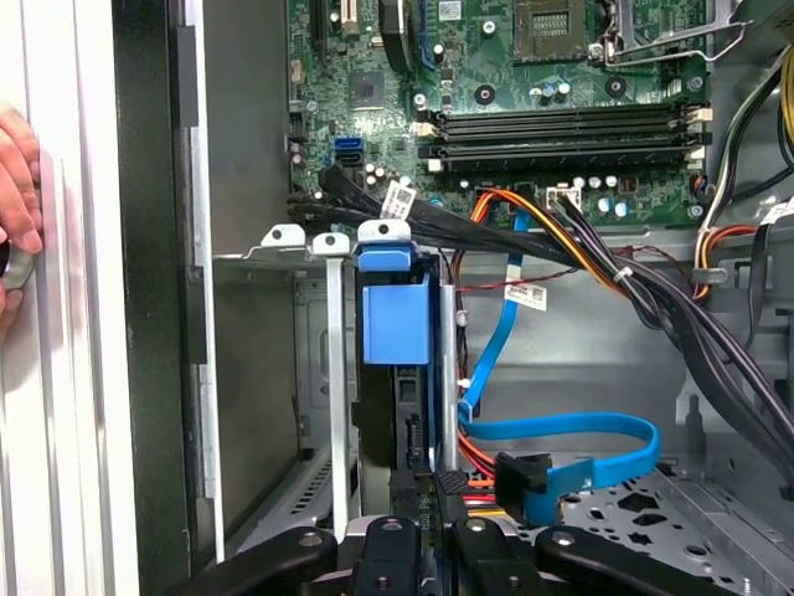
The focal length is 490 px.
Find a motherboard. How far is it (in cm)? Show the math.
Location: (455, 99)
Edges: (290, 113), (702, 113)
Size in the image = 702 − 290 = 412 px
Physical size ≈ 23.4 cm
Distance = focal length × physical size / size in the image = 490 × 23.4 / 412 = 27.8 cm
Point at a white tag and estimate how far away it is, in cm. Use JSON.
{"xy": [398, 201], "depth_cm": 23.0}
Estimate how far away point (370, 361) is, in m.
0.164
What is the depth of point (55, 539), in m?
0.358
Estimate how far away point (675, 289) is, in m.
0.227
